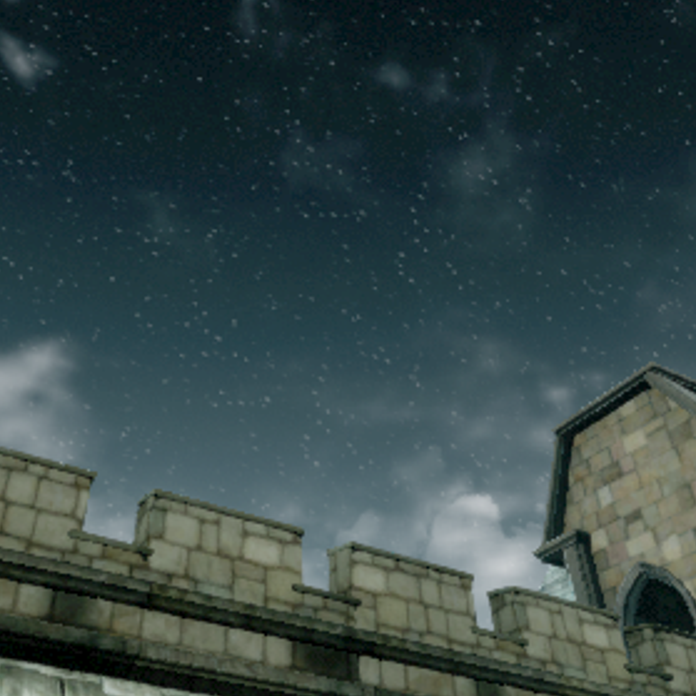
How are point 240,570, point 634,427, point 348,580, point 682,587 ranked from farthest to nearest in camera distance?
point 634,427
point 682,587
point 348,580
point 240,570

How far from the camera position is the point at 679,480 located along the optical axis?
1849cm

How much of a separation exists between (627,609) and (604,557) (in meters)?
1.25

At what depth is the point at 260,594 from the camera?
10.4 metres

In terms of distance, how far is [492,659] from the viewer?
11780mm

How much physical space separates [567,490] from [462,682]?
10.6 meters

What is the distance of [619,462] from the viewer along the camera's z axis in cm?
2005

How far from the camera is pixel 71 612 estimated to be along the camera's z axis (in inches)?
350

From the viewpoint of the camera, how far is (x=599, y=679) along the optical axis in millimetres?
12932

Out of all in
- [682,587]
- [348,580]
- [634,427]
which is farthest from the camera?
[634,427]

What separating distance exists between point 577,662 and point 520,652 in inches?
45.8

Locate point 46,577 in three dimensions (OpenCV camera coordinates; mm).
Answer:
(-3426, 2574, 8863)

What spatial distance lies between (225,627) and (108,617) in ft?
4.86

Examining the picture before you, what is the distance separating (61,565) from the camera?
8962 millimetres

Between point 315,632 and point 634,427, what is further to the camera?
point 634,427

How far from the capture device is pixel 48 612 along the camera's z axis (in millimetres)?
8752

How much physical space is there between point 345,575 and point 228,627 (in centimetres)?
215

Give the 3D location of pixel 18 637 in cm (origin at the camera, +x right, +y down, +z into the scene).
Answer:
(-357, 310, 849)

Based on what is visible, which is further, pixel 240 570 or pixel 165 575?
pixel 240 570

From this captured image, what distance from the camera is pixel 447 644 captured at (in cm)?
1164

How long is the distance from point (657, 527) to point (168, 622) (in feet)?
41.8

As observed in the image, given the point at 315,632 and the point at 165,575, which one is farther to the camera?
the point at 315,632

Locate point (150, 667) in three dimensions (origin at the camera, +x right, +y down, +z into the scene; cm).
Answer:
(-229, 362, 916)
